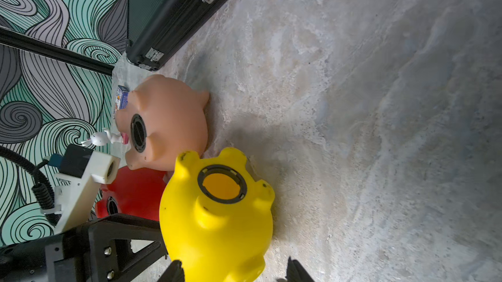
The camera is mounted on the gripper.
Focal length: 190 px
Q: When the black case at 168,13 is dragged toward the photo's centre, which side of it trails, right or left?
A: Left
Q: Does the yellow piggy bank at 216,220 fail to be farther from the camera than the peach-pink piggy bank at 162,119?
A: Yes
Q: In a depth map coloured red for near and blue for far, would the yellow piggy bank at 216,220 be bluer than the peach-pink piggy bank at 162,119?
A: No
